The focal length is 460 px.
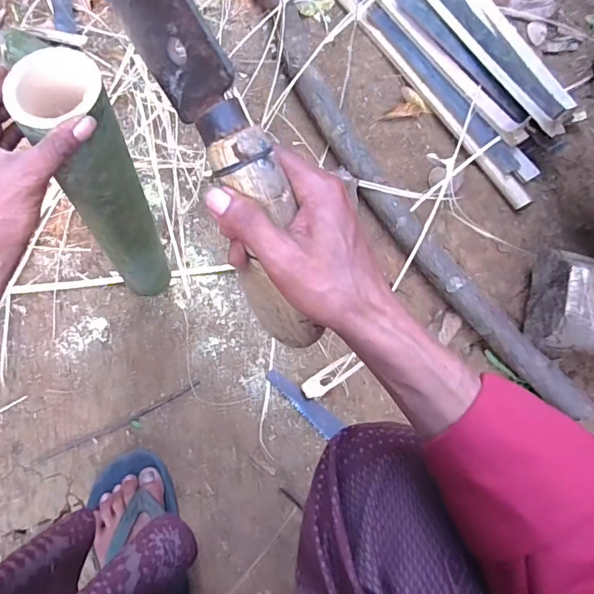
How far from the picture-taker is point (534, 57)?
0.874 m

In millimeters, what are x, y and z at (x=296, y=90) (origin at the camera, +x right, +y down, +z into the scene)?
(-3, -365, 780)

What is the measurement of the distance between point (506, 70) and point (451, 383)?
736 mm

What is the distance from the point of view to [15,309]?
63.8 centimetres

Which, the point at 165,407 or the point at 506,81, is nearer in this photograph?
the point at 165,407

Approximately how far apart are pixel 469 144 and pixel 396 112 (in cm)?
13.5

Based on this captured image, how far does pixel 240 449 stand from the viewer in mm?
652

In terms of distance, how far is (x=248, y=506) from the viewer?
633mm

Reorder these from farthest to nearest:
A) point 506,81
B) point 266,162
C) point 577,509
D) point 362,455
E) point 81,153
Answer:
1. point 506,81
2. point 362,455
3. point 81,153
4. point 577,509
5. point 266,162

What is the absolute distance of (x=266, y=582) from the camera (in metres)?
0.617

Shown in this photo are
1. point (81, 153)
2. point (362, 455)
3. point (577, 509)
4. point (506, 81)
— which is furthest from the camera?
point (506, 81)

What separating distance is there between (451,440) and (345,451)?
0.122 metres

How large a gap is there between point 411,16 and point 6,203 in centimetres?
84.0

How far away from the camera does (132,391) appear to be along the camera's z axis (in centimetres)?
64.6

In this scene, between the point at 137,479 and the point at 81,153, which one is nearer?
the point at 81,153

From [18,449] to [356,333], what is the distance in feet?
1.837

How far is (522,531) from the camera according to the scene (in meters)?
0.271

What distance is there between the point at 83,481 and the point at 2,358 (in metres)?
0.200

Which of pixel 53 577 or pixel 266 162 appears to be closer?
pixel 266 162

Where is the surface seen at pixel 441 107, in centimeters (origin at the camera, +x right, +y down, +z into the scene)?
(25.1, -33.6, 81.1)

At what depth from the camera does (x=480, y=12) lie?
85.1 centimetres

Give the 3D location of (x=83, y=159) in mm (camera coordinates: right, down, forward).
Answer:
(-162, -104, 325)

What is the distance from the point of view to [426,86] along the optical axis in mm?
817
